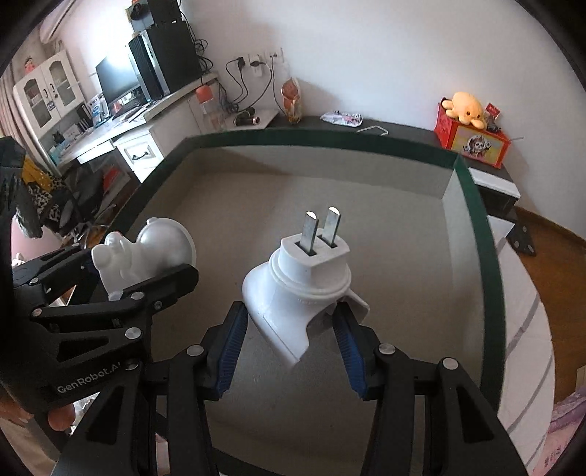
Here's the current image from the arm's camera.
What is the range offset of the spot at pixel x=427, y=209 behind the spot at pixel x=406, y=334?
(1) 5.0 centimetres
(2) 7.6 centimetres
1

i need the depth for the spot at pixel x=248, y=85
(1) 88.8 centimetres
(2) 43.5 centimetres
1

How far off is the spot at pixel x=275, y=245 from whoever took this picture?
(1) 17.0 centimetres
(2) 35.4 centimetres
1

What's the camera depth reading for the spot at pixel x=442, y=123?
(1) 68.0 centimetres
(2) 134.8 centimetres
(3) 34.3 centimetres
1

